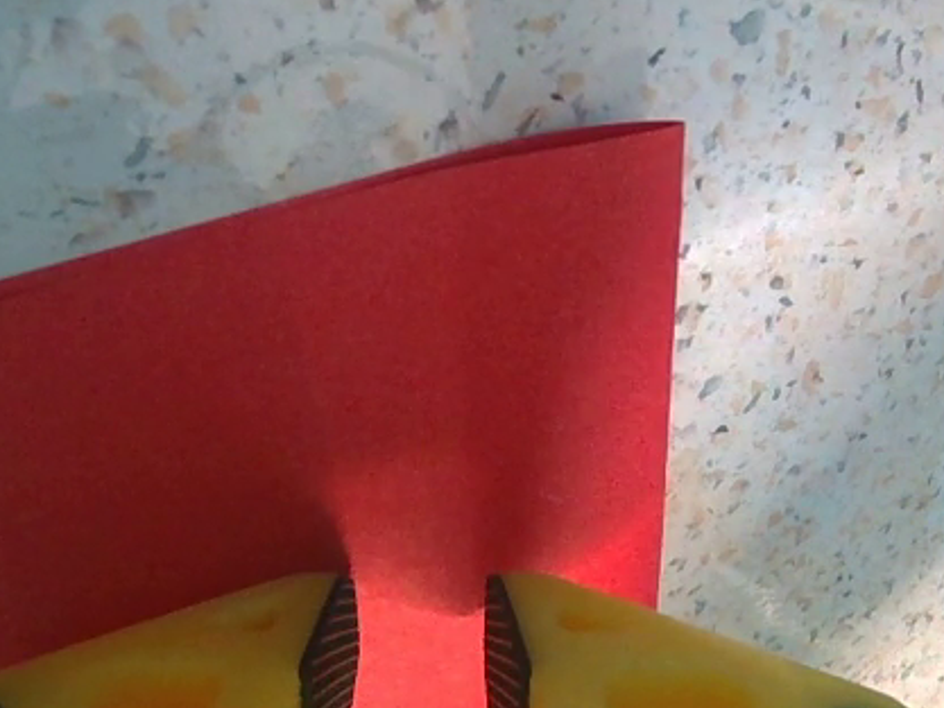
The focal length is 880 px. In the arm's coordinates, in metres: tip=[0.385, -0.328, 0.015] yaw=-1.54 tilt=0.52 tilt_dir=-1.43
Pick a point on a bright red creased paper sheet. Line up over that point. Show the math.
Bright red creased paper sheet: at (395, 378)
Going straight down, the gripper lands at: (408, 604)
Offset right in the picture ≈ -0.001 m
Offset up in the picture ≈ 0.028 m
Picture right, in the arm's axes = (cos(yaw), sin(yaw)) = (cos(-1.54), sin(-1.54)) = (0.031, -1.000)
Picture up, in the arm's axes = (-sin(yaw), cos(yaw)) = (1.000, 0.031)
Move = offset right × picture right + offset up × picture up = -0.001 × (0.031, -1.000) + 0.028 × (1.000, 0.031) = (0.028, 0.002) m
Goal = tip + move = (0.385, -0.328) + (0.028, 0.002) = (0.413, -0.326) m
Distance to move = √(0.028² + 0.002²) = 0.028 m
Lined up before the move (within 0.02 m)? 0.028 ≥ 0.02, so no
